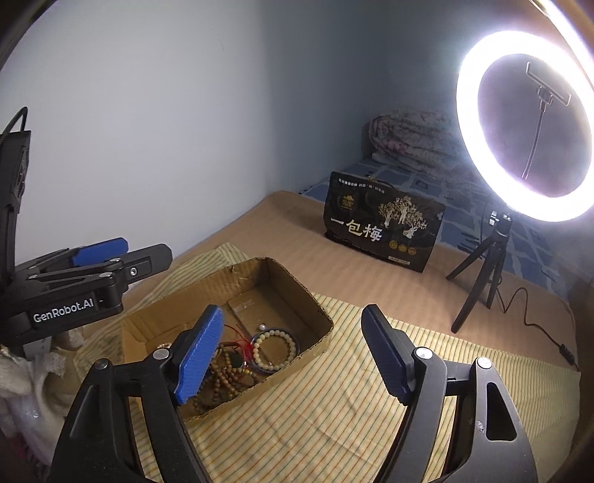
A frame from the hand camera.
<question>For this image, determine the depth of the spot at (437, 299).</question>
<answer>In this image, the depth of the spot at (437, 299) is roughly 34.8 centimetres.</answer>
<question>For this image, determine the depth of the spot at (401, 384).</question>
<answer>In this image, the depth of the spot at (401, 384) is roughly 6.4 centimetres.</answer>
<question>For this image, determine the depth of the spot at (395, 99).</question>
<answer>In this image, the depth of the spot at (395, 99) is roughly 101.7 centimetres.</answer>
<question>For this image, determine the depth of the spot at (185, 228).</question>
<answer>In this image, the depth of the spot at (185, 228) is roughly 46.1 centimetres.</answer>
